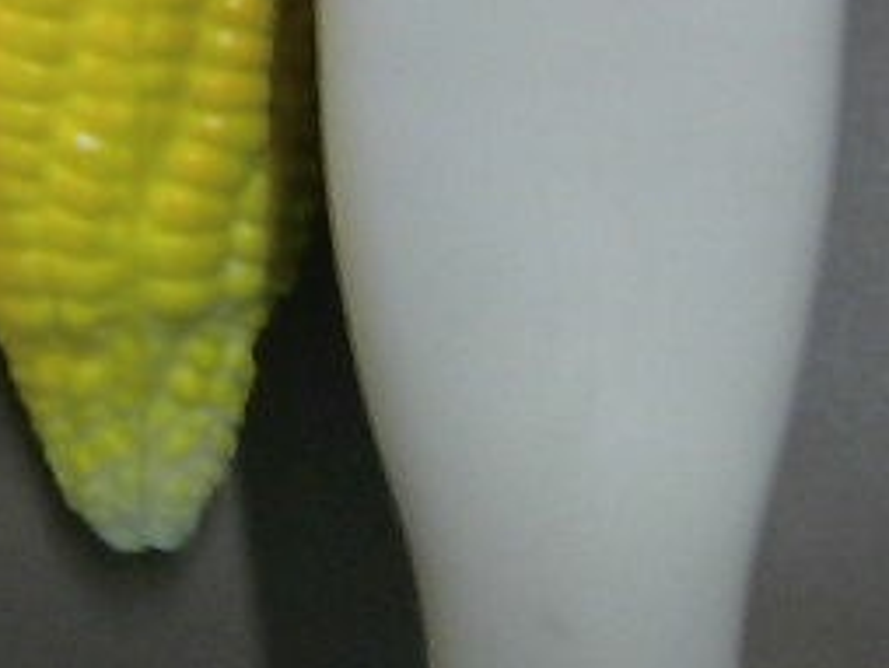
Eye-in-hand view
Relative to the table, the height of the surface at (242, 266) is 3.1 cm.
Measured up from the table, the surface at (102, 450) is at 2.7 cm.
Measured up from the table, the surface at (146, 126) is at 3.6 cm.
